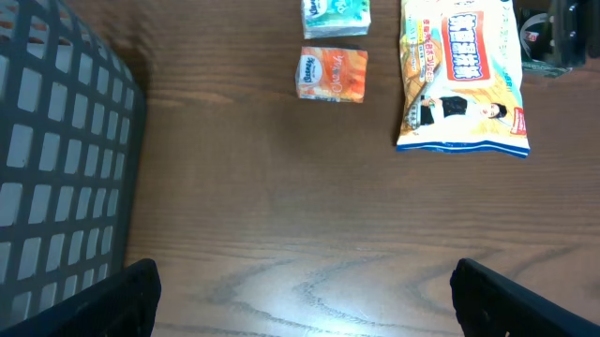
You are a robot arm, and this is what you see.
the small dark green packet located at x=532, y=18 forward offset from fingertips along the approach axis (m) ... 0.293
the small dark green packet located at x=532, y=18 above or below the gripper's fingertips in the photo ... above
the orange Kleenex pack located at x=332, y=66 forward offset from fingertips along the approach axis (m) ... 0.269
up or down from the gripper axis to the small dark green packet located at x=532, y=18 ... up
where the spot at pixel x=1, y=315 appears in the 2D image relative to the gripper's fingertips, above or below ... below
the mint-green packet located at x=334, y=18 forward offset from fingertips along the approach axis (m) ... 0.297
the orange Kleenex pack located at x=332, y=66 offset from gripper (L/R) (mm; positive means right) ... 32
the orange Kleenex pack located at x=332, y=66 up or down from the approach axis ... up
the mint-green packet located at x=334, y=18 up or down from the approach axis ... up
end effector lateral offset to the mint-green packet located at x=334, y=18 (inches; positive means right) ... 1.3
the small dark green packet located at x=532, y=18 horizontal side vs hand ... right
